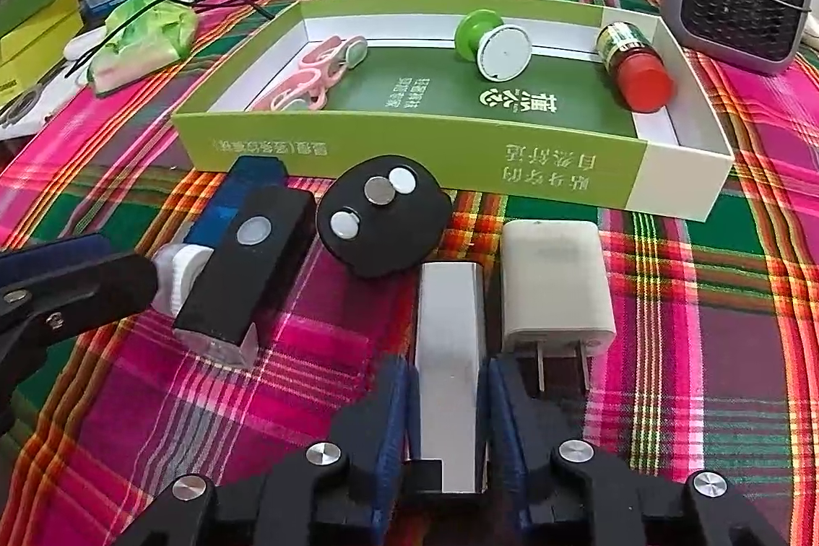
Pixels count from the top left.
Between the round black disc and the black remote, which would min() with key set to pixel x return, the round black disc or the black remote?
the black remote
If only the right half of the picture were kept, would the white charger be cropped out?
no
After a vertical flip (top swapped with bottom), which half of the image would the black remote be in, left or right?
left
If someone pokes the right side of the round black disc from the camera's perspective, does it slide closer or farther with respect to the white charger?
farther
